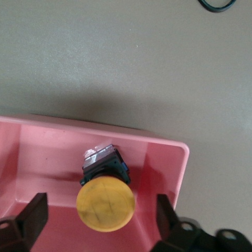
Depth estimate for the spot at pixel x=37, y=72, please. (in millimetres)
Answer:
185 mm
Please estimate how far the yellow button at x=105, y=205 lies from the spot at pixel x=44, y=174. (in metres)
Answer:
0.099 m
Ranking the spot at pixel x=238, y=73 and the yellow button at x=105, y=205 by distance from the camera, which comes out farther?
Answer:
the spot at pixel x=238, y=73
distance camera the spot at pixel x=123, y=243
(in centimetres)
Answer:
18.5 cm
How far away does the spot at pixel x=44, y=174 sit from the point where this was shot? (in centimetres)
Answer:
20.2 cm
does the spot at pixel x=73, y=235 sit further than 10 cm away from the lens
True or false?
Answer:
true
